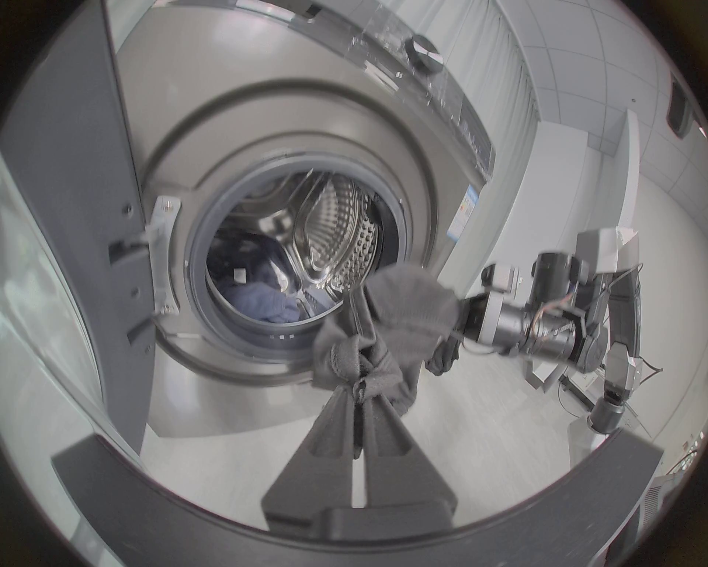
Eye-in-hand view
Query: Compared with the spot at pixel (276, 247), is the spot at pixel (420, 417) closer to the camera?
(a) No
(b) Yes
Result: a
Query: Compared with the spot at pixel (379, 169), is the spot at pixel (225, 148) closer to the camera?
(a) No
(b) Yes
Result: b
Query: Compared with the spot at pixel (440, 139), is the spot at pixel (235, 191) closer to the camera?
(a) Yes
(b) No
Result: a
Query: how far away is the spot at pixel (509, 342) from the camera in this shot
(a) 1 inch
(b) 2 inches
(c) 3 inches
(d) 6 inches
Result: d
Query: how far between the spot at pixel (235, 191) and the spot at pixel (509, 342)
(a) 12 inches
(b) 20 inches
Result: a
